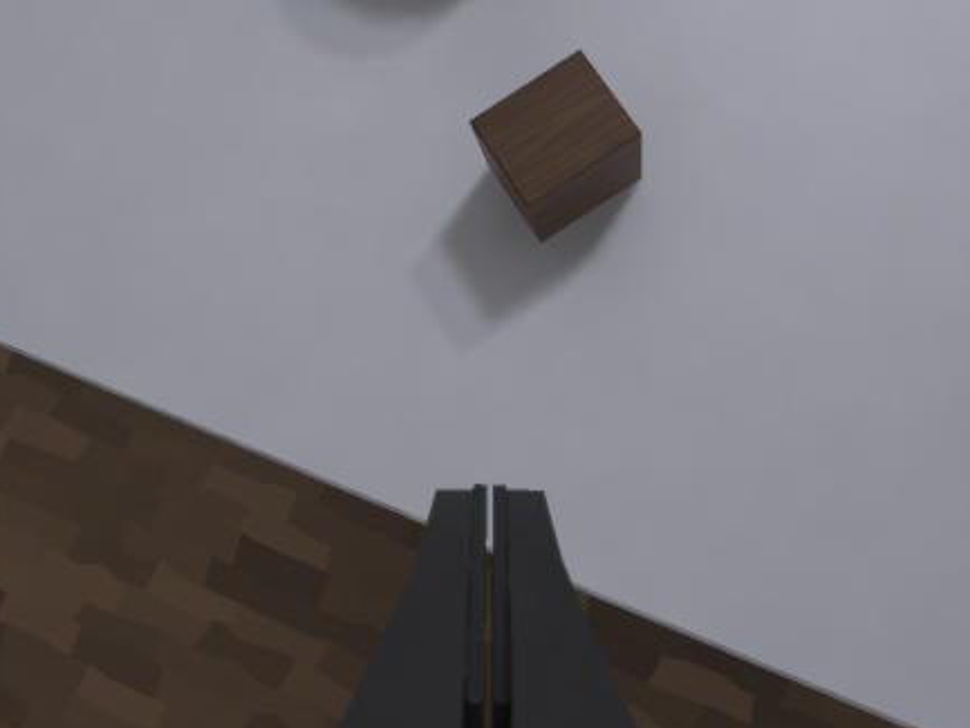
Question: How much do I need to move up or down, in my own frame, to center the gripper on the block?
Answer: up 0.4 cm

Question: In this wrist-cam shot, is the block right of the fingers? Reply YES or NO.
Answer: YES

Question: Would the hand remain short of the block following a 10 cm forward move along its axis? Reply YES or NO.
Answer: YES

Question: how far forward along the approach axis is the spot at (796, 303) relative to the finger tips
Answer: approx. 27.1 cm

Question: Estimate how much forward motion is left before the fingertips draw even with the spot at (926, 532).
Answer: approx. 21.9 cm

